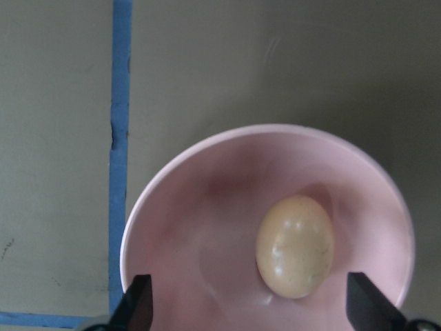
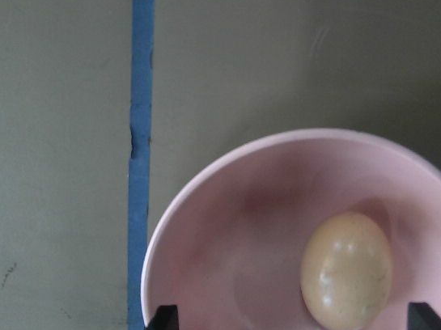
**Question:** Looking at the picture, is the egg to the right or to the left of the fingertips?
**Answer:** Right.

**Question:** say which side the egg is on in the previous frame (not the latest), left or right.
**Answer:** Right.

